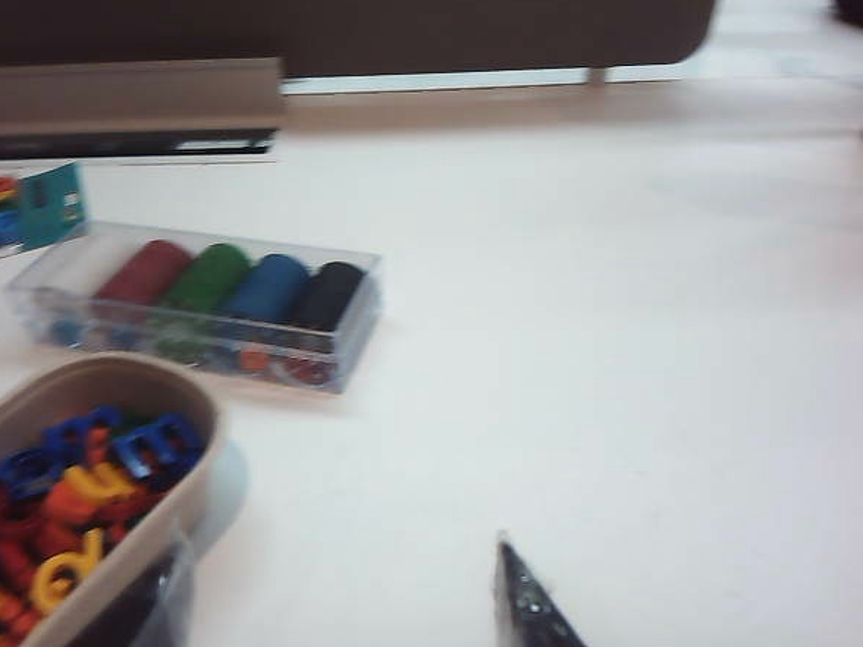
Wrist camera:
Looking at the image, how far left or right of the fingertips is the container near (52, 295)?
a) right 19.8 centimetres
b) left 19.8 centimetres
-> b)
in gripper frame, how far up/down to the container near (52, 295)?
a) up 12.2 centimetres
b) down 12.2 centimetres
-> b)
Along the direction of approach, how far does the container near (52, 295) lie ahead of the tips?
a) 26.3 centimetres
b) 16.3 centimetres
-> a)
